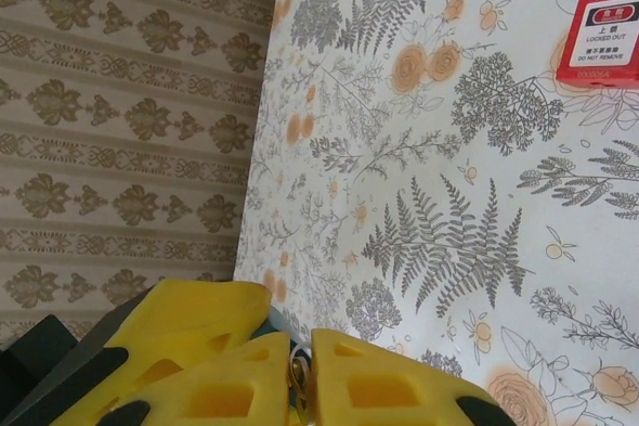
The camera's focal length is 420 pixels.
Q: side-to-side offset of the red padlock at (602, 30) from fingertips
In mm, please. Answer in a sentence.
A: The lateral shift required before the jaws line up with the red padlock at (602, 30) is 142 millimetres right.
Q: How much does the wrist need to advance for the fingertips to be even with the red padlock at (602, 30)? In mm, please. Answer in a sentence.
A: The axial distance from the jaws to the red padlock at (602, 30) is 136 millimetres.
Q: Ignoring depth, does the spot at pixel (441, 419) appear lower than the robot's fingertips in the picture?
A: Yes.
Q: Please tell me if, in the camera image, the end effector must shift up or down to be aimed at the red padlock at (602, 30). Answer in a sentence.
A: The gripper, to aim squarely at the red padlock at (602, 30), must move in the image up.
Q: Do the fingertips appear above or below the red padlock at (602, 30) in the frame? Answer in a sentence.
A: In the frame, the fingertips are below the red padlock at (602, 30).
